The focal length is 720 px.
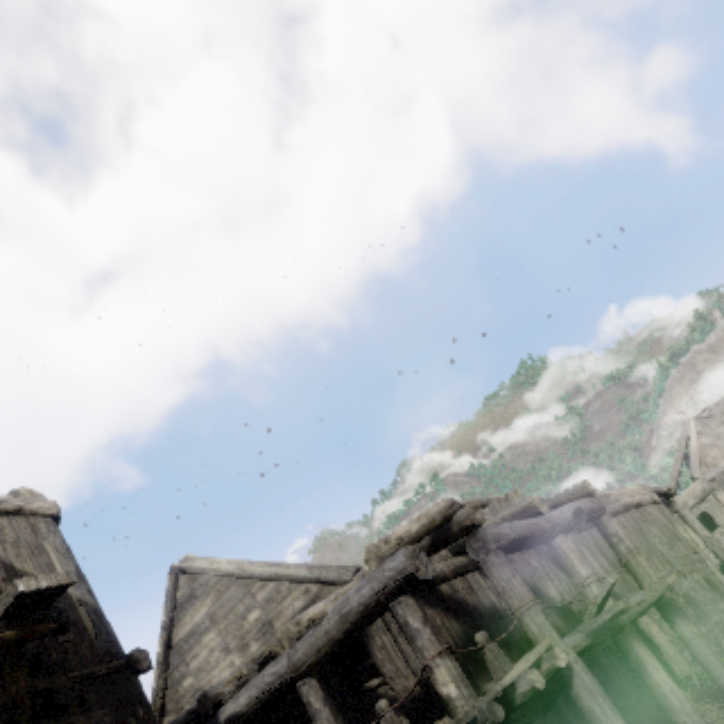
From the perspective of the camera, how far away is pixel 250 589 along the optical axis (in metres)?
15.0

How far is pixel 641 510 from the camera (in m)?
21.9

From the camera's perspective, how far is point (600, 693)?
9.72 meters

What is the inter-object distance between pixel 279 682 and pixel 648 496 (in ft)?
52.7

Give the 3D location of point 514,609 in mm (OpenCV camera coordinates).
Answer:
(2413, 3928, 10676)

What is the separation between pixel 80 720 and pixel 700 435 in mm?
30356

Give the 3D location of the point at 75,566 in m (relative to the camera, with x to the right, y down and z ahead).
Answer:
(-3.87, 2.96, 10.60)

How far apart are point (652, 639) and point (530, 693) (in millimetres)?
9626

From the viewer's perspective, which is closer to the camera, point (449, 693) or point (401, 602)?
point (449, 693)

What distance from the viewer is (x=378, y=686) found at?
22.5 metres

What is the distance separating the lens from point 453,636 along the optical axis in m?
12.6

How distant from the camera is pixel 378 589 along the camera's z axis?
9731 mm

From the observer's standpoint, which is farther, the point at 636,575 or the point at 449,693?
the point at 636,575

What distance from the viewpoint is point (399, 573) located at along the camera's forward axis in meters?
9.53

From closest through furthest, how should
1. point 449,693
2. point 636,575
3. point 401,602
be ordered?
1. point 449,693
2. point 401,602
3. point 636,575

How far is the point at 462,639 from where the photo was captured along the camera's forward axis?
1265cm

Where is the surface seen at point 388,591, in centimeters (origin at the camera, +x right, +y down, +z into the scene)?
(39, 320, 964)

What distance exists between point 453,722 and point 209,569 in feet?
29.2

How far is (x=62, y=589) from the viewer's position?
694 cm

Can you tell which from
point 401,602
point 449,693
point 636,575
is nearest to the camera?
point 449,693

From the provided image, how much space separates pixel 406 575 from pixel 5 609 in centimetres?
466

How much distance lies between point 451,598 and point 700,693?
604 cm
